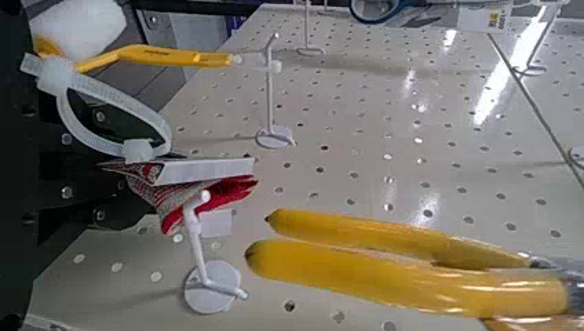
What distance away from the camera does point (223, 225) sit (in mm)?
130

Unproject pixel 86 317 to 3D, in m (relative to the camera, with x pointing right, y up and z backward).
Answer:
(-0.121, -0.088, -0.173)

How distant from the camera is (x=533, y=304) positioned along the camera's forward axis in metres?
0.082

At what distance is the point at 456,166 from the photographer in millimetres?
258

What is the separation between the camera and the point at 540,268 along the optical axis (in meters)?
0.095

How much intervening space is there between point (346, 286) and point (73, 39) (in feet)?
0.860

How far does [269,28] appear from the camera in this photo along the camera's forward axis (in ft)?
1.620

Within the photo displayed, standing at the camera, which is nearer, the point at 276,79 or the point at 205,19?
the point at 276,79

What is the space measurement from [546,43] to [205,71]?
0.491 metres

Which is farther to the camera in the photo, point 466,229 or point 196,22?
point 196,22

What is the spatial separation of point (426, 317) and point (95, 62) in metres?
0.285

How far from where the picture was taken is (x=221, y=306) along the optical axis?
173mm

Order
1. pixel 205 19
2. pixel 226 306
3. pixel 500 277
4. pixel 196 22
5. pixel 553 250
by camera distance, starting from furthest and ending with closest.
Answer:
pixel 205 19 > pixel 196 22 > pixel 553 250 > pixel 226 306 > pixel 500 277

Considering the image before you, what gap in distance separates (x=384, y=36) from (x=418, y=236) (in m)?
0.425

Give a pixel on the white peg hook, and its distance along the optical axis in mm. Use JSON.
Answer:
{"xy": [199, 247], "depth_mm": 143}

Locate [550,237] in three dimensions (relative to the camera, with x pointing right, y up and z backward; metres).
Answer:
(0.180, -0.049, -0.207)

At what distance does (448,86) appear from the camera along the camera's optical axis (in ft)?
1.154

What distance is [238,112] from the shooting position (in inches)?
12.55
